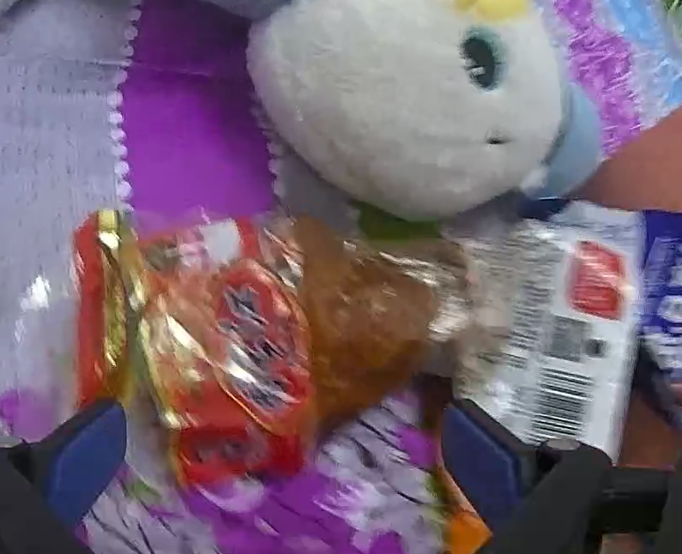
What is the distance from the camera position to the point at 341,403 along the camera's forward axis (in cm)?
22.3

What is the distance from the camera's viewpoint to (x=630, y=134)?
437 millimetres

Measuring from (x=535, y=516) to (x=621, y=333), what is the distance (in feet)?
0.652

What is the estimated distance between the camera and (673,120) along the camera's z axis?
0.284 m

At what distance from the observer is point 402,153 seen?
228mm

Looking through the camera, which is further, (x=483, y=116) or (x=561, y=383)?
(x=561, y=383)

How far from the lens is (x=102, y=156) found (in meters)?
0.229

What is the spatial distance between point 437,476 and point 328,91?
15.5cm

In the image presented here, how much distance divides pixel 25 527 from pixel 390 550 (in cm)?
18.0

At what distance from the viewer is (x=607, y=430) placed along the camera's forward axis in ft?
0.801

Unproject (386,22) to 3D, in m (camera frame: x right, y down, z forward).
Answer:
(0.017, -0.088, 0.211)

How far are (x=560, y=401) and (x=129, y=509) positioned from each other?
171mm

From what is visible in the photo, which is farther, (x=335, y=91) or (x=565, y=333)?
(x=565, y=333)

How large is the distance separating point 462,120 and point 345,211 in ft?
0.233

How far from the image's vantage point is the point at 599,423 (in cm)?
24.6

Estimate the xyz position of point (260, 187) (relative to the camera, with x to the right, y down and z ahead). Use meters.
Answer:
(-0.033, -0.037, 0.259)

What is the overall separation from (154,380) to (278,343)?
42 millimetres

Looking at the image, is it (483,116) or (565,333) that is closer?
(483,116)

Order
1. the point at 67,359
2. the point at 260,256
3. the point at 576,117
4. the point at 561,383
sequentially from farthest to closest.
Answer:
the point at 576,117 → the point at 561,383 → the point at 260,256 → the point at 67,359

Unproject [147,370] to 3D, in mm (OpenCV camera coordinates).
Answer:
(-61, 30, 195)

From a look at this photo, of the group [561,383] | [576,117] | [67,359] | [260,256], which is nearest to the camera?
[67,359]

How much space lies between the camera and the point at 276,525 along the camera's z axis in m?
0.206

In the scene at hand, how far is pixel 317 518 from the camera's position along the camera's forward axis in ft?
0.711
